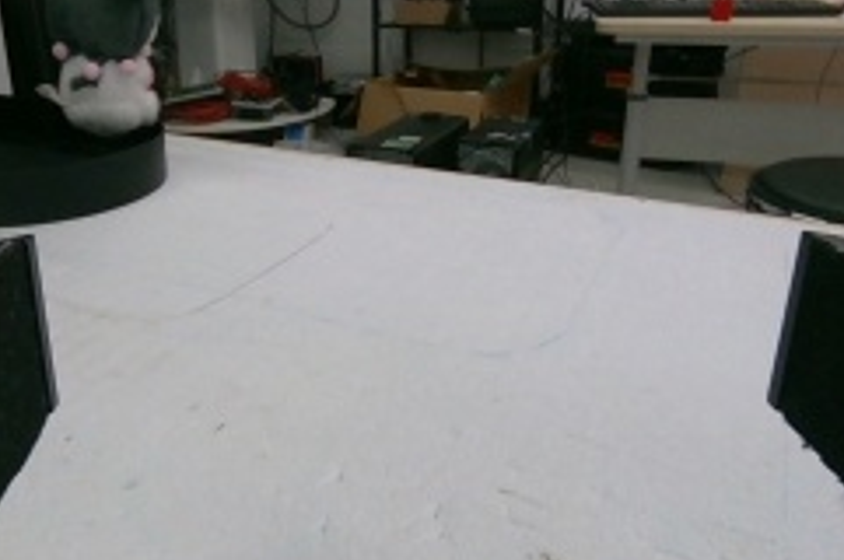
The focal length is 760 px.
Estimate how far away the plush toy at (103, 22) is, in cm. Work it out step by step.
Physical size ~ 6.9 cm
Endpoints: (45, 26), (157, 19)
Size in the image = sqrt((157 - 45)**2 + (26 - 19)**2) = 112 px
Distance = focal length * physical size / size in the image = 760 * 6.9 / 112 = 46.8 cm
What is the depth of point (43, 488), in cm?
20.4
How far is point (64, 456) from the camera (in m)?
0.216
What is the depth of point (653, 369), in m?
0.253
